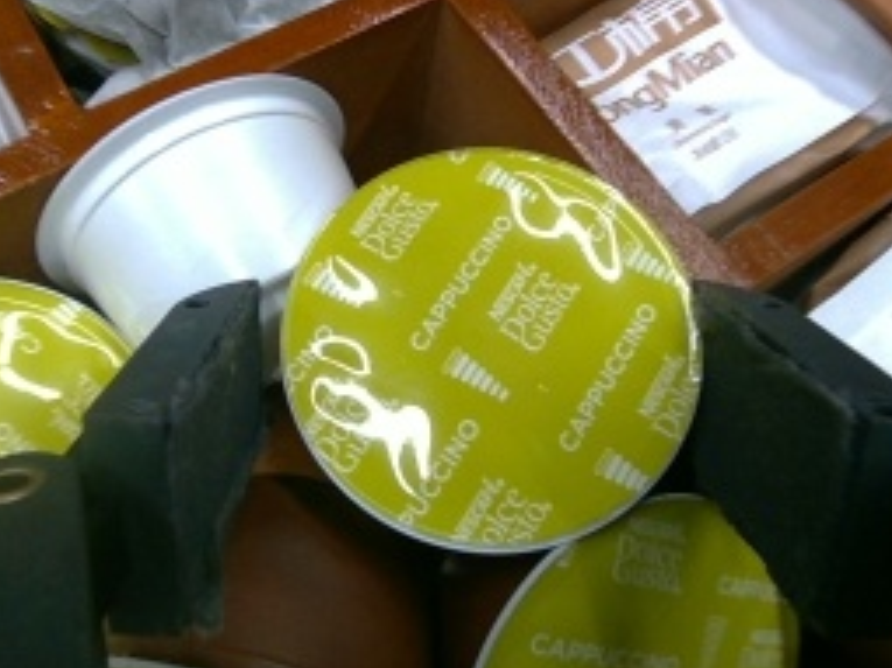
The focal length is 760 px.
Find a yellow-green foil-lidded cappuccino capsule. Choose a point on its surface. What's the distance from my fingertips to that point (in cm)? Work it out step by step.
Where the fingertips would meet: at (464, 327), depth ≈ 11.2 cm
Yellow-green foil-lidded cappuccino capsule: at (491, 337), depth ≈ 9.6 cm
Forward = object depth − fingertip depth = 9.6 − 11.2 = -1.6 cm
Right of the fingertips ≈ 0.2 cm
Down from the fingertips ≈ 0.0 cm
Straight-line distance = √(forward² + right² + down²) = √((-1.6)² + 0.2² + 0.0²) = 1.6 cm
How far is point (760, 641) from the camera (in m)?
0.098
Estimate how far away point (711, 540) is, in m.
0.096
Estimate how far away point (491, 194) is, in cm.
10.4
